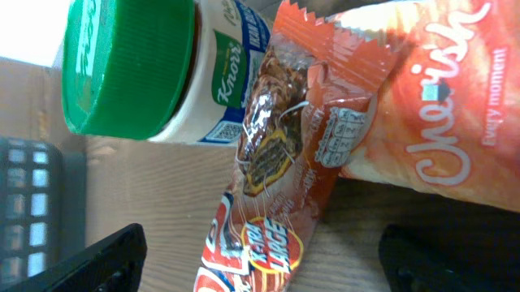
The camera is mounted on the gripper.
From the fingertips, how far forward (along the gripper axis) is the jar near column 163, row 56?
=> 0.4 in
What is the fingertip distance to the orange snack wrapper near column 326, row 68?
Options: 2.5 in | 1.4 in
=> 2.5 in
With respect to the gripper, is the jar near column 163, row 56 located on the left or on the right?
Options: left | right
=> left
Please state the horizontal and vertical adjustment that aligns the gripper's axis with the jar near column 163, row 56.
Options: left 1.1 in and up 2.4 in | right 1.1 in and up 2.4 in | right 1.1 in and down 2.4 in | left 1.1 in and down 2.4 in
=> left 1.1 in and up 2.4 in
